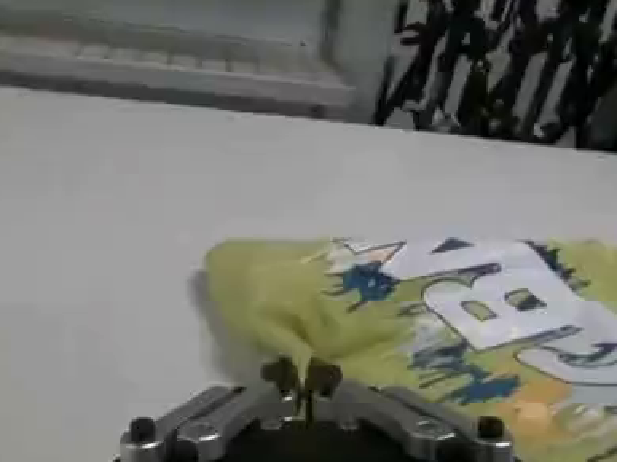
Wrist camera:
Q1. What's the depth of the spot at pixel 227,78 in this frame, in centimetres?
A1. 95.7cm.

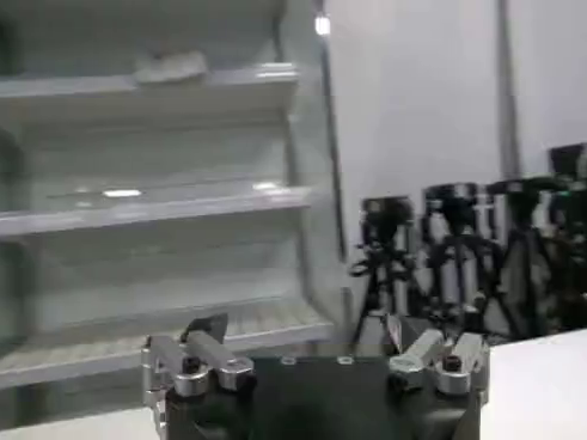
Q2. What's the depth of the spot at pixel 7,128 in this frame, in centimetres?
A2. 121.2cm.

